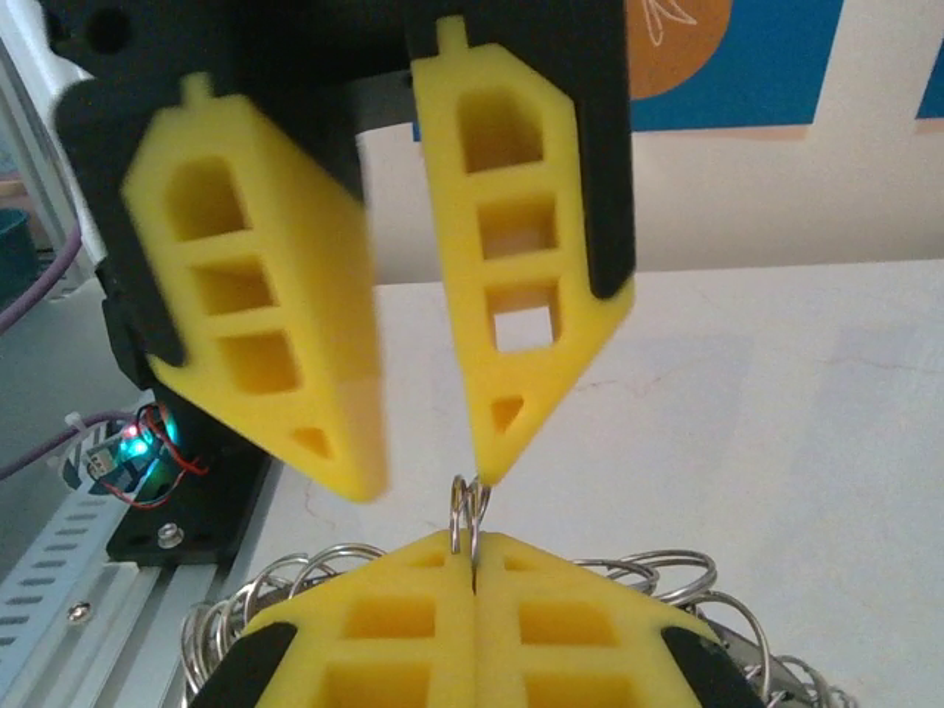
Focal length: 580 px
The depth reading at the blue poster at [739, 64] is 0.56 m.
